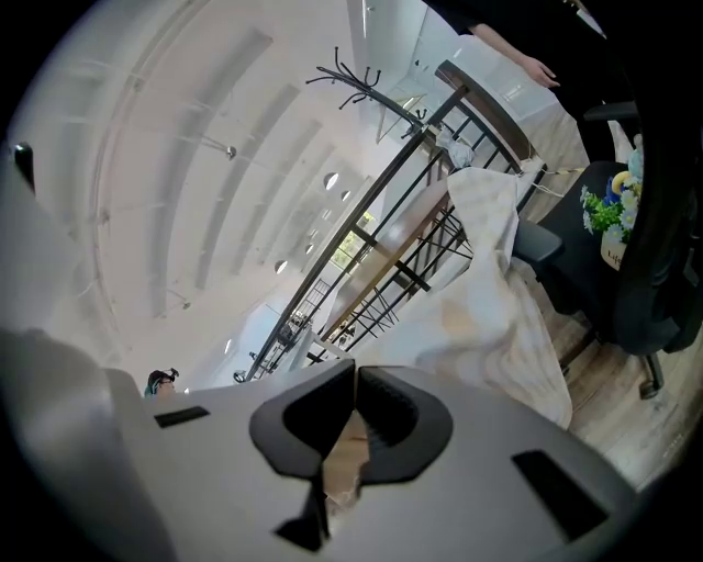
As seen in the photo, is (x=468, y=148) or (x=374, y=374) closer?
(x=374, y=374)

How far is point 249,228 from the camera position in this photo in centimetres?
338.3

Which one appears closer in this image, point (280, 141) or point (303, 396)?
point (303, 396)

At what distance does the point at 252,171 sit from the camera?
2.435 meters

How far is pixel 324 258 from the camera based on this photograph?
114.9 centimetres

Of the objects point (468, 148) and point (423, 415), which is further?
point (468, 148)

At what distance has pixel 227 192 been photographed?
2324mm

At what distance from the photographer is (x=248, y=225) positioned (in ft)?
10.786

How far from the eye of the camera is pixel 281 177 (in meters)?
3.105

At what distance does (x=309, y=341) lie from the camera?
1200 millimetres

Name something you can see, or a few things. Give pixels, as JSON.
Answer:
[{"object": "tablecloth", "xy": [483, 295]}]

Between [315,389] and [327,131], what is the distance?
4550 mm

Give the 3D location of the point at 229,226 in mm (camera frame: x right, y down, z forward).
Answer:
(-2566, -1101, 2847)

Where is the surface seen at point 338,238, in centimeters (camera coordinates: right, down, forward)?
(-10.2, -27.8, 108.8)

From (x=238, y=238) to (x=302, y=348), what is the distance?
11.260 ft

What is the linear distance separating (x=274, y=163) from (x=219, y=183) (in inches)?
45.23

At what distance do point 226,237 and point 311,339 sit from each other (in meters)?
3.245

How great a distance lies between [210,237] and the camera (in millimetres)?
2590
